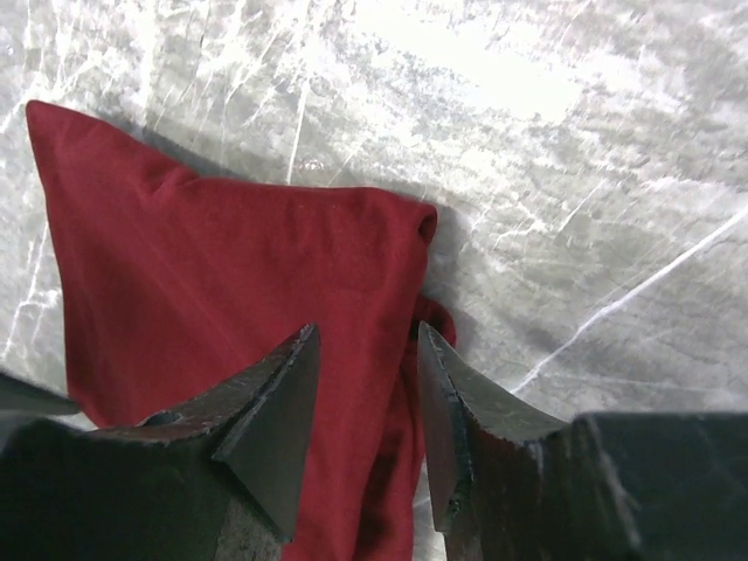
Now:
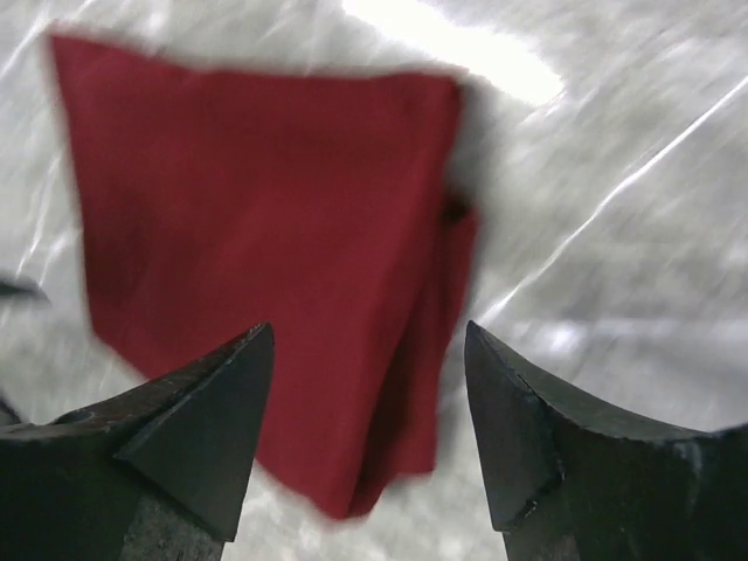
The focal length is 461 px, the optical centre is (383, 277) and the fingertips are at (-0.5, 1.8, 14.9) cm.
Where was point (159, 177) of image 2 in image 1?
[139, 258]
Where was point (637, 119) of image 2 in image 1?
[615, 250]
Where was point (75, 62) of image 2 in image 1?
[58, 128]
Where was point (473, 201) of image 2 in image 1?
[450, 309]
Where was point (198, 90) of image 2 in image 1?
[173, 183]
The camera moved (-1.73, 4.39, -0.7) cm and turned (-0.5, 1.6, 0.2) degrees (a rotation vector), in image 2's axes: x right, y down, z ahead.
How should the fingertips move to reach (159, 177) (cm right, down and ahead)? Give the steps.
In image 1: (139, 258)
Lens distortion: small
Corrected for the turn = (139, 258) rotated by (0.5, -1.6, -0.2) degrees = (122, 255)
Shift in y = 255 - 177 = 78 px
Pixels from centre = 255 - 277 = -22 px
Depth = (focal length * move down - pixels from centre * move ahead) / shift = (461 * 4.39 - (-22) * (-0.7)) / 78 = (2023.79 - 15.4) / 78 = 2008.39 / 78 = 25.7 cm
Right of the camera: about -12.5 cm
Down from the camera: about -5.7 cm
Offset = (right, down, depth) - fingertips = (-12.5, -5.7, 25.7) - (-0.5, 1.8, 14.9) = (-12.0, -7.5, 10.8) cm
Is that point where the fingertips would close? no
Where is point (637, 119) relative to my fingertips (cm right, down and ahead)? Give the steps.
In image 1: (615, 250)
Lens distortion: small
Corrected for the turn = (615, 250) rotated by (0.5, -1.6, -0.2) degrees = (599, 246)
Shift in y = 246 - 119 = 127 px
Pixels from centre = 246 - 277 = -31 px
Depth = (focal length * move down - pixels from centre * move ahead) / shift = (461 * 4.39 - (-31) * (-0.7)) / 127 = (2023.79 - 21.7) / 127 = 2002.09 / 127 = 15.8 cm
Right of the camera: about 8.9 cm
Down from the camera: about -5.5 cm
Offset = (right, down, depth) - fingertips = (8.9, -5.5, 15.8) - (-0.5, 1.8, 14.9) = (9.4, -7.3, 0.9) cm
Is that point where the fingertips would close? no
